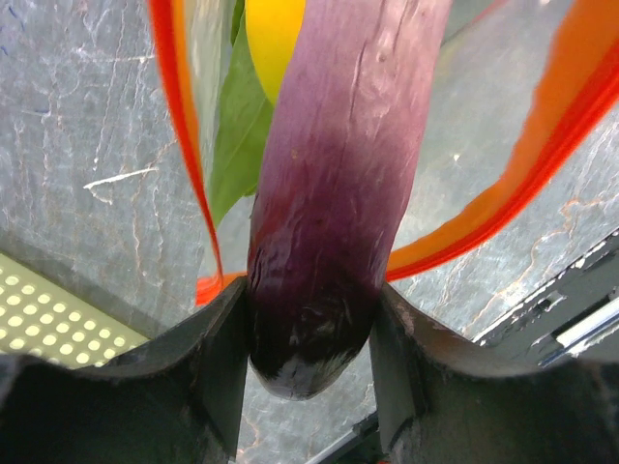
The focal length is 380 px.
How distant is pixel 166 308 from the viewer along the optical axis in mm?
347

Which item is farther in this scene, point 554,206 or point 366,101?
point 554,206

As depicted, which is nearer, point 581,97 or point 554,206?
point 581,97

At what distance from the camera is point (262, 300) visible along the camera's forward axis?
0.115 meters

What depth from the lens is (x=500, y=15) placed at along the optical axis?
0.216m

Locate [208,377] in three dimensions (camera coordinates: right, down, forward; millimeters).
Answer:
(-22, 31, 79)

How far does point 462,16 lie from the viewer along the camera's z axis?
219mm

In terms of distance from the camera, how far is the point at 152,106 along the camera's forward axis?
0.870 ft

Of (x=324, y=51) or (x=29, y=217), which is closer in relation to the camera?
(x=324, y=51)

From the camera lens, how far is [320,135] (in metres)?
0.092

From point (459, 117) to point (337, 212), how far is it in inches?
7.19

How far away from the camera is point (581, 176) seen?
0.821 feet

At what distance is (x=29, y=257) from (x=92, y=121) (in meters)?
0.157

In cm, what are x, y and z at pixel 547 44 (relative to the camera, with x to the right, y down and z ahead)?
(13.7, -11.0, 22.0)

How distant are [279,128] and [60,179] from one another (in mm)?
281

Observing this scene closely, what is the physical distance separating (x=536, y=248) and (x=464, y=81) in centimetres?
13.4

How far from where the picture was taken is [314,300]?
110 millimetres

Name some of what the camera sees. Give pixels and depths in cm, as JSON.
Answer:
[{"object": "dark purple eggplant", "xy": [338, 193], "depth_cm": 9.7}]
